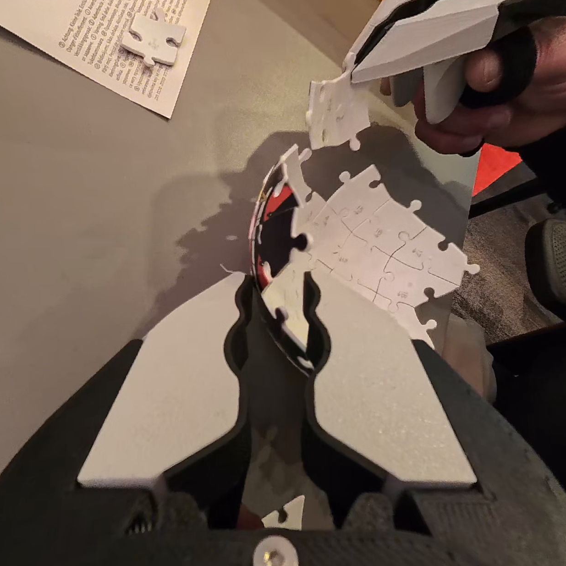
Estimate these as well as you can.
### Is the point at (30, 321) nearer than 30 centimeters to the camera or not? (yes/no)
Yes.

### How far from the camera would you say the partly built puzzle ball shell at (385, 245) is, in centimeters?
19.9 centimeters.

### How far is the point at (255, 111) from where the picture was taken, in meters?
0.231 meters.

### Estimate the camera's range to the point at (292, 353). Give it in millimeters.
145 millimeters.

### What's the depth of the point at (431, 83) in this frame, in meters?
0.196 meters.

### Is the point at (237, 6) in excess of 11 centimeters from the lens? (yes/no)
Yes.

